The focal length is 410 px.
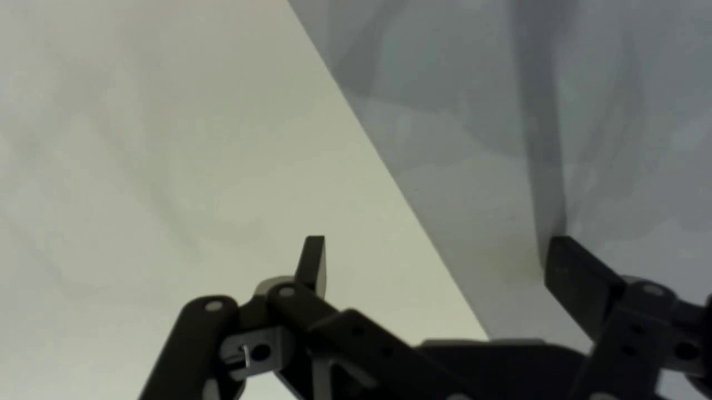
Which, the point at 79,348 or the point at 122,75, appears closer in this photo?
the point at 122,75

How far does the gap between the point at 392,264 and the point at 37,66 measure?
1.684ft

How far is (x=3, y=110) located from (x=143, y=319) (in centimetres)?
35.8

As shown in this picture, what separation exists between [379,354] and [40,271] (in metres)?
0.814

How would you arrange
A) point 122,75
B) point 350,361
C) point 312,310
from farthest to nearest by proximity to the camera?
point 122,75 → point 312,310 → point 350,361

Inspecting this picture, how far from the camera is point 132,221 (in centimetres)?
55.9

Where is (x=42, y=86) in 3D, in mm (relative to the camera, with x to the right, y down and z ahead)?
(-410, -150, 529)

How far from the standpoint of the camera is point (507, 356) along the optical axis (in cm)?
9.1

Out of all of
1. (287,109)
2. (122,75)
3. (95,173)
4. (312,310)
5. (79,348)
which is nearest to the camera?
(312,310)

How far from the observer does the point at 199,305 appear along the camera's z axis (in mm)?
106

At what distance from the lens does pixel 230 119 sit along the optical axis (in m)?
0.445

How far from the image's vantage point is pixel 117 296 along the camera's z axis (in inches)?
24.98

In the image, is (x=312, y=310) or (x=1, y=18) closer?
(x=312, y=310)

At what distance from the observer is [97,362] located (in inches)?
28.76

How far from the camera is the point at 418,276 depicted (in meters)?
0.435

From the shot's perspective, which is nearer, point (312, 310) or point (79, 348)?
point (312, 310)

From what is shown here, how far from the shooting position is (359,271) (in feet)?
1.500

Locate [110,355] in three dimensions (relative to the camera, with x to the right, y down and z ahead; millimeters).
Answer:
(-428, 265, 705)

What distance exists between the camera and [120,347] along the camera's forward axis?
2.247 feet

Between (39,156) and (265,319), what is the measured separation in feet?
2.108

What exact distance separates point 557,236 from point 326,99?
0.961 feet

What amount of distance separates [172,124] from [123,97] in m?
0.073

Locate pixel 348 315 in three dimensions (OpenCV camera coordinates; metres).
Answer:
(-0.002, 0.027, 0.097)
